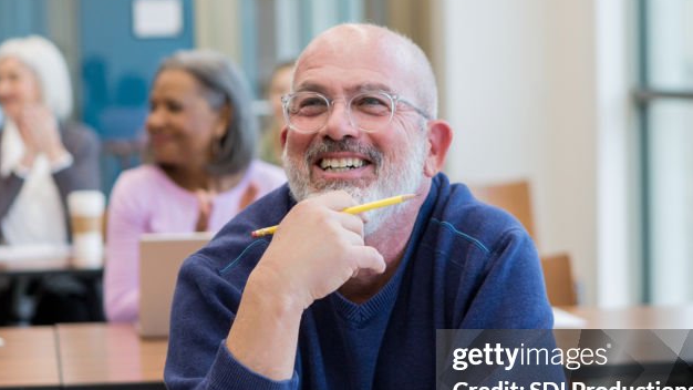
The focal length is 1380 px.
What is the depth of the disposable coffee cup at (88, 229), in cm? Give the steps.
Edges: (86, 190), (86, 268)
Physical size ≈ 26.5 cm
Size in the image = 268 − 190 = 78 px
Distance = focal length × physical size ÷ size in the image = 1380 × 26.5 ÷ 78 = 468.8 cm
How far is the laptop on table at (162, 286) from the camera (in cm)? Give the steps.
Edges: (164, 235), (164, 338)
Physical size ≈ 22.5 cm
Size in the image = 338 − 235 = 103 px
Distance = focal length × physical size ÷ size in the image = 1380 × 22.5 ÷ 103 = 301.5 cm
